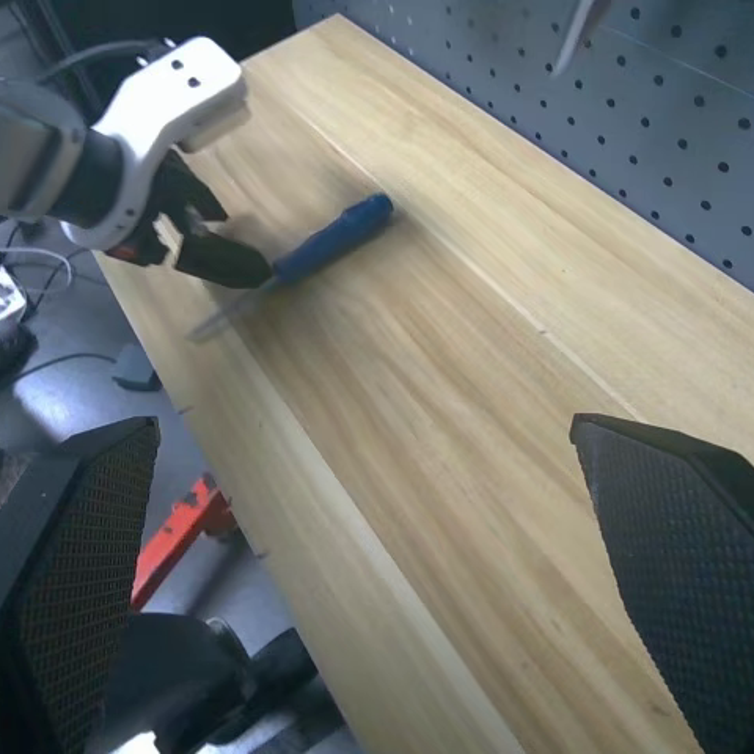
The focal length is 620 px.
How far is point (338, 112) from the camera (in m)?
0.443
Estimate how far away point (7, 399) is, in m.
1.089
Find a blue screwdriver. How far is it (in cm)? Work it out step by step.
Pixel: (366, 219)
Edges: (197, 341), (390, 200)
Apparent size = √((390 − 197)² + (341 − 200)²) = 239 px
Actual size ≈ 14.0 cm
Depth = focal length × actual size ÷ apparent size = 620 × 14.0 ÷ 239 = 36.3 cm
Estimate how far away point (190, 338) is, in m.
0.354
